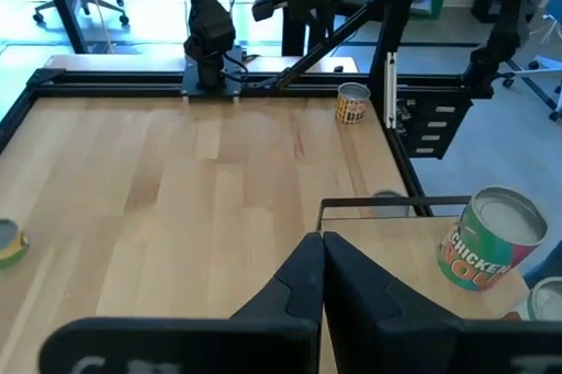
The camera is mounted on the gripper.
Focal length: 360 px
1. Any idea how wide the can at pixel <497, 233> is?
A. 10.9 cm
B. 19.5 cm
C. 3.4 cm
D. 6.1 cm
D
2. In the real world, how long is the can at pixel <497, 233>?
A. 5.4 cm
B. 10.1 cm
B
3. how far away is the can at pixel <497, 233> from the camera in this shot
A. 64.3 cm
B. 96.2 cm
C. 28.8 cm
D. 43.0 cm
C
